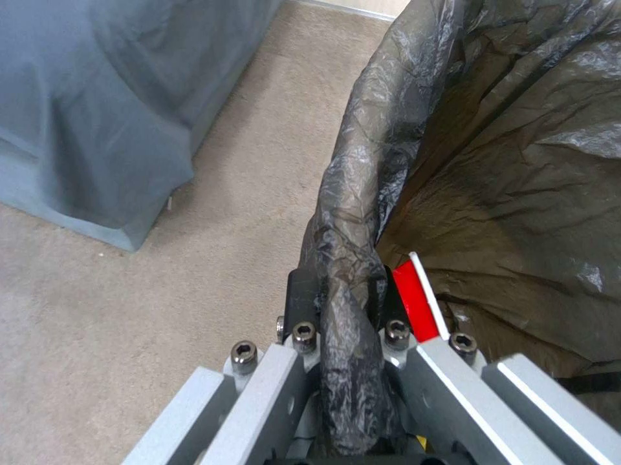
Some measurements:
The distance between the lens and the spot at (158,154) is 419 millimeters.
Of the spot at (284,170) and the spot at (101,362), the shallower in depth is the spot at (101,362).
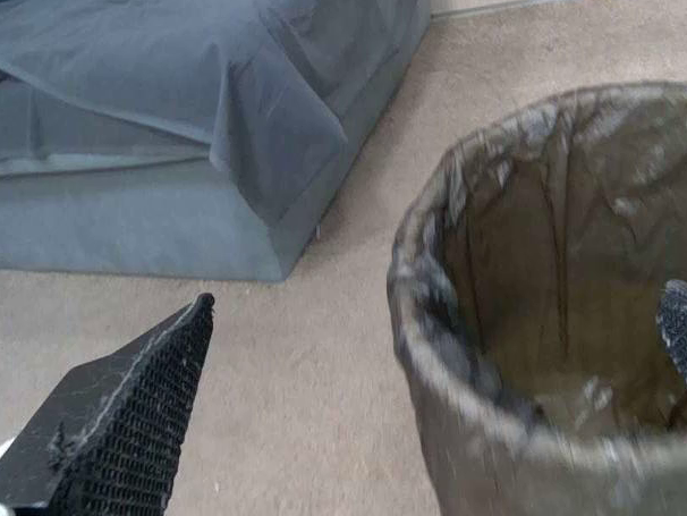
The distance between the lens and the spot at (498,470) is 252 millimeters.
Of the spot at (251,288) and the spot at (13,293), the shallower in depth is the spot at (251,288).
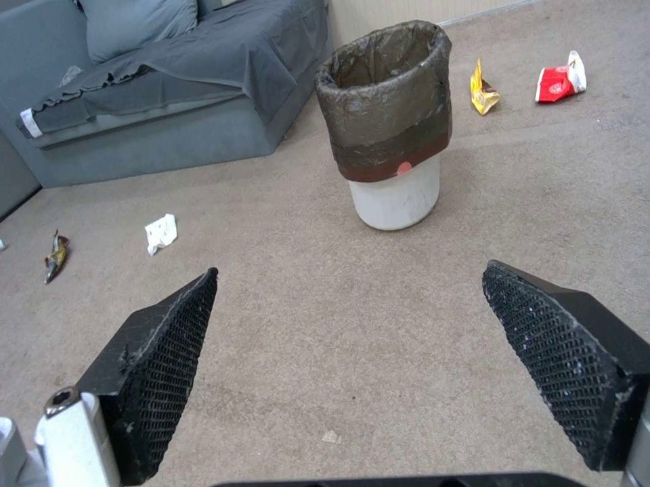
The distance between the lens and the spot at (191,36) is 1229 millimeters.
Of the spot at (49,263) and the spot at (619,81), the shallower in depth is the spot at (619,81).
